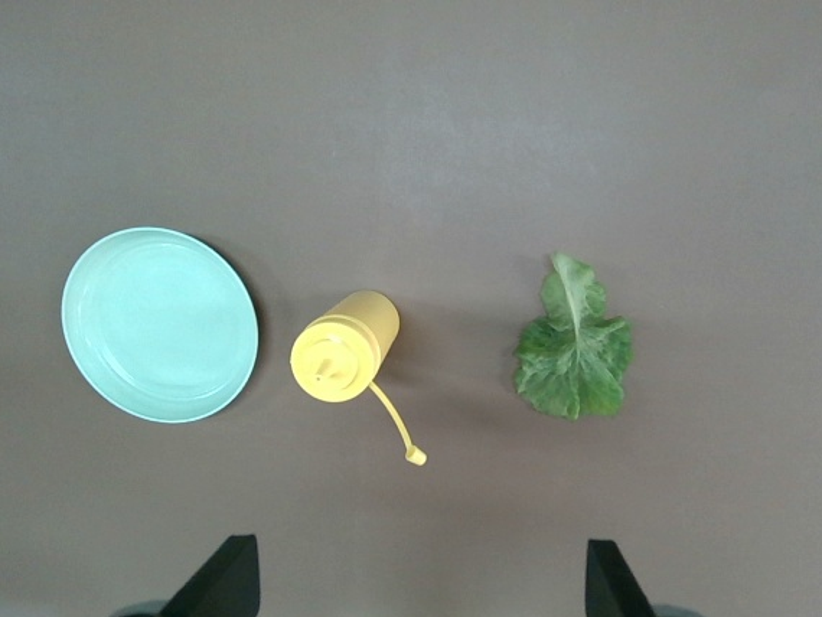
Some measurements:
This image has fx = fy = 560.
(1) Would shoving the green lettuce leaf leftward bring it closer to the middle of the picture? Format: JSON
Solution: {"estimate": "yes"}
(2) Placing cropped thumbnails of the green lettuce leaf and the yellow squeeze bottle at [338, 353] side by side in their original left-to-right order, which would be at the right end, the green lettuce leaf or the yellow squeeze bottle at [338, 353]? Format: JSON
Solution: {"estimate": "the green lettuce leaf"}
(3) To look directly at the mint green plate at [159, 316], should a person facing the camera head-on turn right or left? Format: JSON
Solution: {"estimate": "right"}
